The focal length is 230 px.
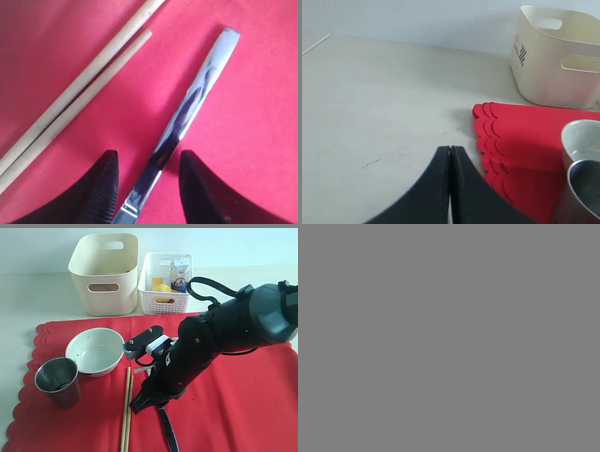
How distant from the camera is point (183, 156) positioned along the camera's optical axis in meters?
0.109

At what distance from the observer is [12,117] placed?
5.53 inches

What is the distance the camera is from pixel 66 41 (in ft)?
0.446

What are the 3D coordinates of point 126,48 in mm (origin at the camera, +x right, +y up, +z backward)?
(-13, 32, -133)

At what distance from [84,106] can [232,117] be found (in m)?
0.085

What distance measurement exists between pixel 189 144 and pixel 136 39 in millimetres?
67

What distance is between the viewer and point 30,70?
0.139m

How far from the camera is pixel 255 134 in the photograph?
126 millimetres

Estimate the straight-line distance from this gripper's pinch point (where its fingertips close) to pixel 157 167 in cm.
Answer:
1.2

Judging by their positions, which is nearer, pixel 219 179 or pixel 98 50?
pixel 219 179

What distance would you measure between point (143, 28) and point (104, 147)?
0.237 ft

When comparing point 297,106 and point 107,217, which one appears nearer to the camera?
point 107,217

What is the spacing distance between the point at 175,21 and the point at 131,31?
0.025 meters

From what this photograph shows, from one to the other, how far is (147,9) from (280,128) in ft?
0.318

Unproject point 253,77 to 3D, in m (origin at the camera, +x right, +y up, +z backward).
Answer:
(0.057, 0.014, -0.125)

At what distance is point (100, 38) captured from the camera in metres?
0.134

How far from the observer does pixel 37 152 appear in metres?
0.138

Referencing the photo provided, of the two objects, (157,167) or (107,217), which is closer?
(107,217)

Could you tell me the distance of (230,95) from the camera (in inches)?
4.98

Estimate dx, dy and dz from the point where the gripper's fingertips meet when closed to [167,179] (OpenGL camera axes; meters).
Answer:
(0.010, -0.010, -0.012)

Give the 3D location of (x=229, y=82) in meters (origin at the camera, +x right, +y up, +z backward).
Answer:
(0.045, 0.011, -0.126)

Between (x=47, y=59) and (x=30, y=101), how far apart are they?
0.027 meters

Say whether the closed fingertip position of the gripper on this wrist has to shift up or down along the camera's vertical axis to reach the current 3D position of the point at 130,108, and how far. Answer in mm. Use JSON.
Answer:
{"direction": "up", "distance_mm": 30}

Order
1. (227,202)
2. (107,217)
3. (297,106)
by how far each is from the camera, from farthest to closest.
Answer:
(297,106)
(107,217)
(227,202)

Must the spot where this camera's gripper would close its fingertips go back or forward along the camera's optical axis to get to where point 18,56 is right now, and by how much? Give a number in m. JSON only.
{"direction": "forward", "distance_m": 0.019}

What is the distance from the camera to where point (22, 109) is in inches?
5.50

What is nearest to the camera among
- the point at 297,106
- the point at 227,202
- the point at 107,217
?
the point at 227,202
